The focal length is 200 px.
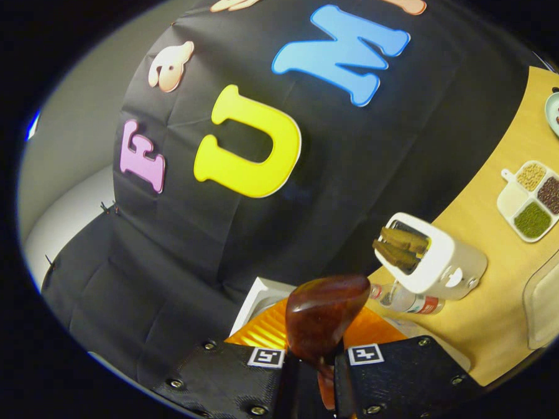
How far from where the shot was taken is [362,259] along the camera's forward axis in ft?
2.083

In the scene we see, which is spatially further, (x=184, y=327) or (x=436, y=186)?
(x=184, y=327)

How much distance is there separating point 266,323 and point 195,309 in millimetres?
963

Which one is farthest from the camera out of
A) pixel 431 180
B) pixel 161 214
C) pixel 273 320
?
pixel 161 214

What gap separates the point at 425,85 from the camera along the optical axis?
326 millimetres

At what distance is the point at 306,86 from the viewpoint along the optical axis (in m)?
0.436

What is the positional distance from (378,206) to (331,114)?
0.332 metres

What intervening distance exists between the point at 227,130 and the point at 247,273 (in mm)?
587

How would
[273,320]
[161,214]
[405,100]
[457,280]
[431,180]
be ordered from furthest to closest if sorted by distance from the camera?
[161,214], [431,180], [405,100], [457,280], [273,320]

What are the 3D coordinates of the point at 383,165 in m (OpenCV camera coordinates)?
(0.283, -0.141, 0.484)

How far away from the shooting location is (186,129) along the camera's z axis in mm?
591

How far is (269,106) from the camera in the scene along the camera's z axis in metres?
0.485

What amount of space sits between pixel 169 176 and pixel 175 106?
301mm

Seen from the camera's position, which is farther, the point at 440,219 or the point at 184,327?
the point at 184,327

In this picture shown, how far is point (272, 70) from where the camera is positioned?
0.430 meters

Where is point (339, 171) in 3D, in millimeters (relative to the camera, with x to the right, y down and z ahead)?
(163, -119, 528)

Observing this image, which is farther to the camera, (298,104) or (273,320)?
(298,104)

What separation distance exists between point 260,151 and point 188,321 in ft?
3.306

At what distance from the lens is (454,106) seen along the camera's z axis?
0.319 meters

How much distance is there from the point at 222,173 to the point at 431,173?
25.35 inches

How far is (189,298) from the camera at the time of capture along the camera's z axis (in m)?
0.806

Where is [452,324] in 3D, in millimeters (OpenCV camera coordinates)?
(359, 294, 237)

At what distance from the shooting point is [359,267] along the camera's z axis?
65.2 centimetres
